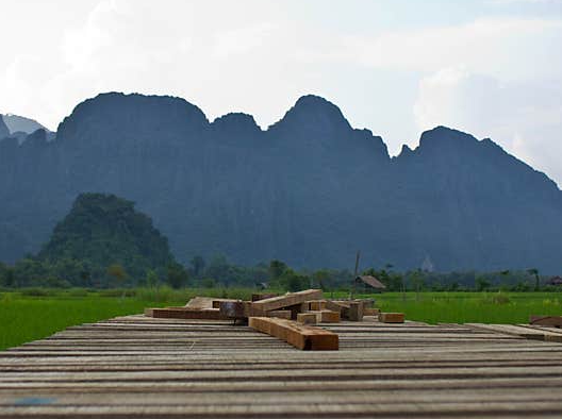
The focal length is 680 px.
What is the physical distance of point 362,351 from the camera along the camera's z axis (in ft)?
11.0

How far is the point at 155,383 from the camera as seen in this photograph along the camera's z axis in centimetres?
222

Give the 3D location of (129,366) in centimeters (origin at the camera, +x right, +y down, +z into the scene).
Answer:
(-61, 63, 268)

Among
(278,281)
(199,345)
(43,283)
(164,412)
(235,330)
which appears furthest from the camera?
(43,283)

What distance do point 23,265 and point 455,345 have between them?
78311mm

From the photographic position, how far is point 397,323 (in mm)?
5989

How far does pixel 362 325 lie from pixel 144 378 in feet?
11.4

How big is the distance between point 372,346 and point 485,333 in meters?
1.41

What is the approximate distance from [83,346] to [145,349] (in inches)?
16.6

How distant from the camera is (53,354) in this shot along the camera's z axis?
10.5ft

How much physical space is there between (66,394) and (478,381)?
134cm

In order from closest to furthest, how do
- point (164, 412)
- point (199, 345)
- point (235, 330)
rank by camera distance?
point (164, 412) < point (199, 345) < point (235, 330)

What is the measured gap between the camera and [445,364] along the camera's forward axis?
2752mm

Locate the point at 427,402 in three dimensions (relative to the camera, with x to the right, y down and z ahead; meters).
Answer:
(0.40, 0.53, 1.87)

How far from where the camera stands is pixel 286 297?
18.5 feet

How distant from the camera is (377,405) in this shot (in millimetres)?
1816

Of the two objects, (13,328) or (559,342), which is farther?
(13,328)

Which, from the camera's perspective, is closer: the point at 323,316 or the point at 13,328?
the point at 323,316

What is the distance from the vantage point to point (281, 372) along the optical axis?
8.07 feet

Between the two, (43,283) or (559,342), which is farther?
(43,283)

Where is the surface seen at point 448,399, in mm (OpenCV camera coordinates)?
(474, 539, 1920)

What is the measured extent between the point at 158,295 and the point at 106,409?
19.6m

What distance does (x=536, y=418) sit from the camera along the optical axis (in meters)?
1.67
